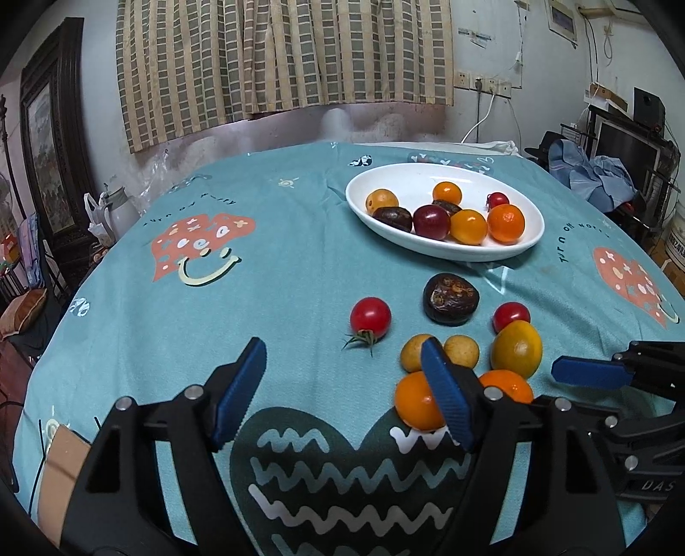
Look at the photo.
[request] distance from camera to the point at 215,303? Tell me briefly.
[reply] Its depth is about 21.4 cm.
[request] From the camera, how far is the point at 215,327? Tell me briefly.
[reply] I'd say 19.5 cm.
[request] Give me the difference in range between the point at 326,82 and the point at 259,323, the first being farther. Tell me briefly.
[reply] By about 66.4 cm.
[request] Estimate how far the point at 259,323 lies from the point at 215,327 in the physical scene. Tell me briefly.
[reply] ~3.9 cm
[request] How far off is the point at 239,56 from whoever took this picture? Tell me briefly.
[reply] The point at 239,56 sits about 65.1 cm away.
[request] Is the separation between the point at 227,408 and the camera under 10 cm? Reply YES or NO.
[reply] YES
[request] What depth does the camera see the point at 311,180 at? Tell me briefly.
[reply] 41.3 cm, roughly.
